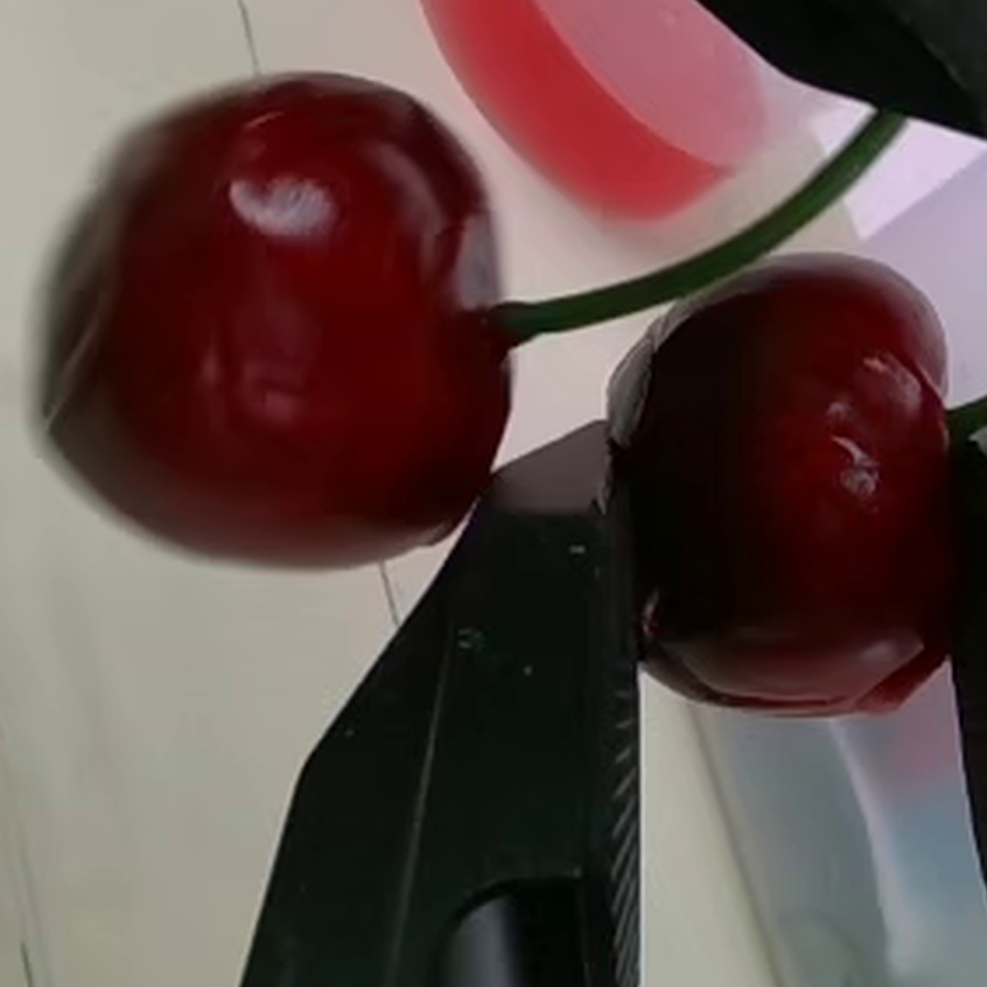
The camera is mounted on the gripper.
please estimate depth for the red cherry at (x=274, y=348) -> Around 8.2 cm.
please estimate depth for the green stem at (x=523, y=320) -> Around 9.7 cm.
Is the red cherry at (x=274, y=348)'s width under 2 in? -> Yep
